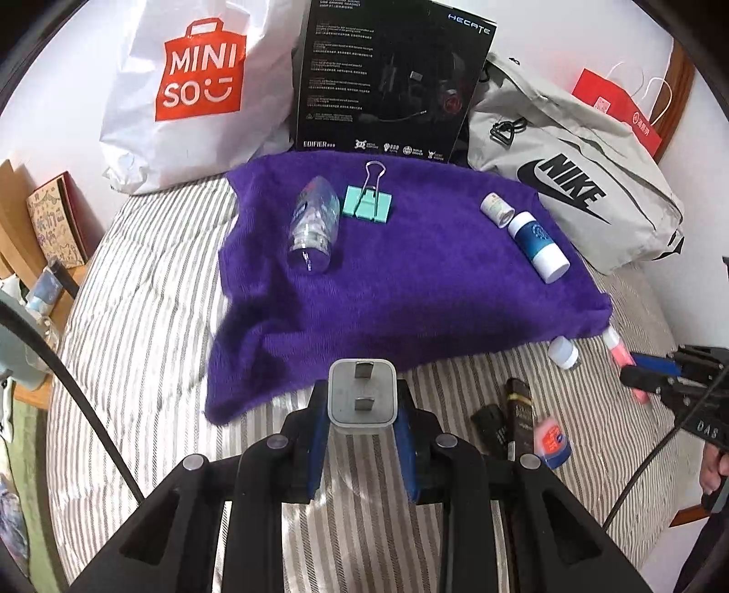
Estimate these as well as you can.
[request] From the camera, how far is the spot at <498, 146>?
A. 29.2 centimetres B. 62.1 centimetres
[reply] A
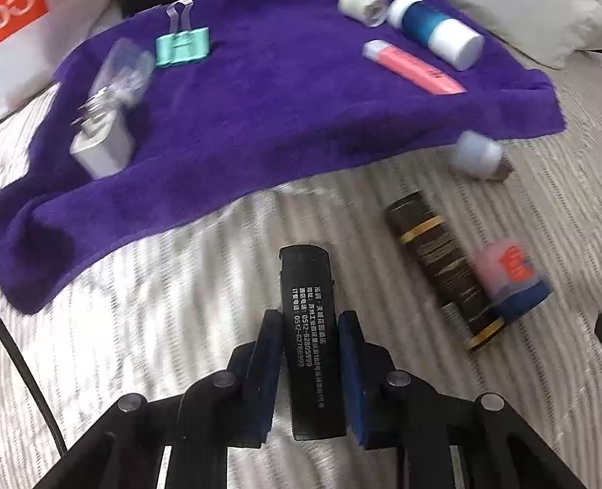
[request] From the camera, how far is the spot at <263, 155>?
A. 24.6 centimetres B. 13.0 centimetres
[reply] B
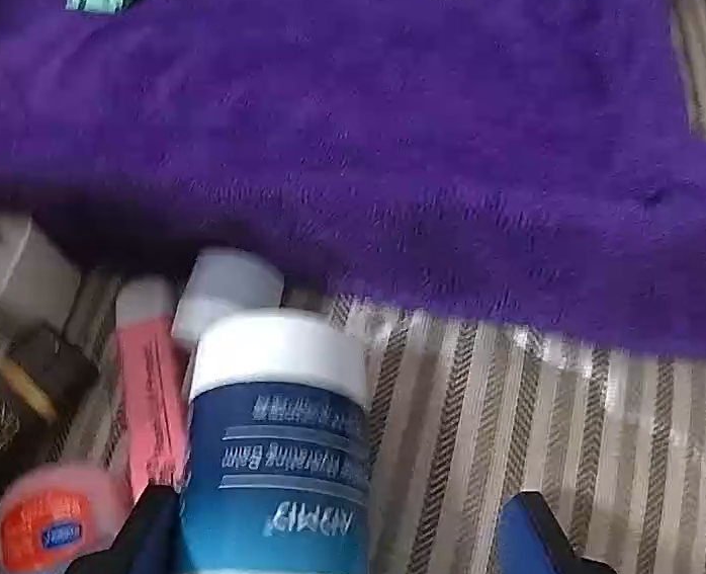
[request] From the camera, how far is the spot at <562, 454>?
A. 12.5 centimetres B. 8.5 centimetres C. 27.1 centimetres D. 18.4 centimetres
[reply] A
